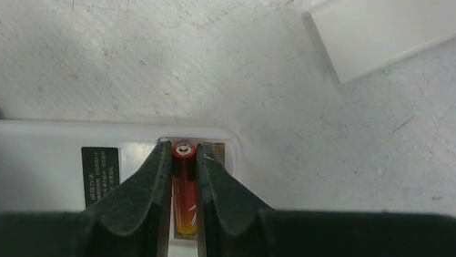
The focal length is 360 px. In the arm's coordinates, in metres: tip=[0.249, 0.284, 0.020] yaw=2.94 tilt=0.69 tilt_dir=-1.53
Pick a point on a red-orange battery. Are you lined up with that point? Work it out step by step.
Red-orange battery: pixel (185, 150)
Spot straight below the gripper: (183, 153)
Gap right in the image ≈ 0.001 m
Gap up in the image ≈ 0.003 m
Image right, in the arm's axes = (cos(yaw), sin(yaw)) = (cos(2.94), sin(2.94)) = (-0.980, 0.200)
Image up, in the arm's axes = (-sin(yaw), cos(yaw)) = (-0.200, -0.980)
Move = gap right × image right + gap up × image up = 0.001 × (-0.980, 0.200) + 0.003 × (-0.200, -0.980) = (-0.002, -0.003) m
New position = tip + move = (0.249, 0.284) + (-0.002, -0.003) = (0.247, 0.281) m
Length of the move = √((-0.002)² + (-0.003)²) = 0.004 m
Lined up (within 0.02 m)? 0.004 < 0.02, so yes
